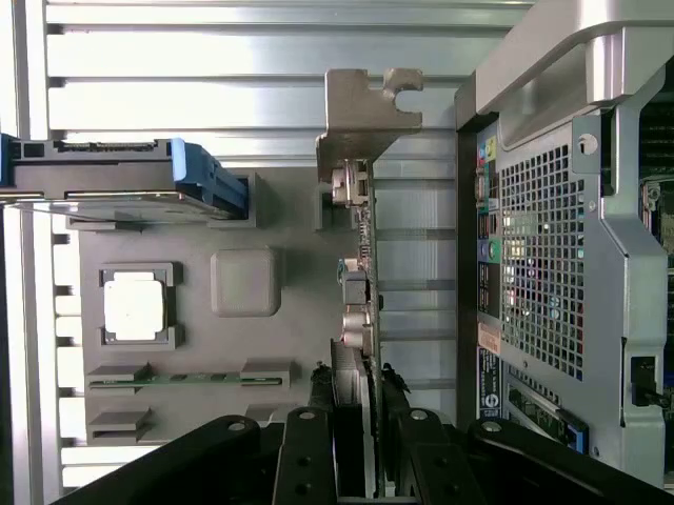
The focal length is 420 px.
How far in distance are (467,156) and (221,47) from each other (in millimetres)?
166

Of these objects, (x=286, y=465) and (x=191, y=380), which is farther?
(x=191, y=380)

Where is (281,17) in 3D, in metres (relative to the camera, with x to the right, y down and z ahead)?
(-0.034, -0.149, 0.256)

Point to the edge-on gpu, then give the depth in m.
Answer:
(359,284), 0.146 m

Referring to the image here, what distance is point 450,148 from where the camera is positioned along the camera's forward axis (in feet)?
0.86

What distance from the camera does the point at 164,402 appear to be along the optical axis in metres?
0.25

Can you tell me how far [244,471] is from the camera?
0.316 ft

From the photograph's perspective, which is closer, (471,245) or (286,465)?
(286,465)

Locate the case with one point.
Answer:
(549, 241)

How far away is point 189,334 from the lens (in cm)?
25.2

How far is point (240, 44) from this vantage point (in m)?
0.26

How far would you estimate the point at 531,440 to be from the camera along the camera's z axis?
3.74 inches

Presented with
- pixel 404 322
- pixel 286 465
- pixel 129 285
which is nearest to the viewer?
pixel 286 465

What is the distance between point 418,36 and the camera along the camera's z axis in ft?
0.85

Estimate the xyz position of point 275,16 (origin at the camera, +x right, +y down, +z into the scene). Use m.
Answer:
(-0.038, -0.150, 0.255)

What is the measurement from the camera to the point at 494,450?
0.09 m

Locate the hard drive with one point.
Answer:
(116, 175)

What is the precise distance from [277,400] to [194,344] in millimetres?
61

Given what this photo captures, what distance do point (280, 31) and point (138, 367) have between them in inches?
8.79

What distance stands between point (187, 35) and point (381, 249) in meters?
0.18
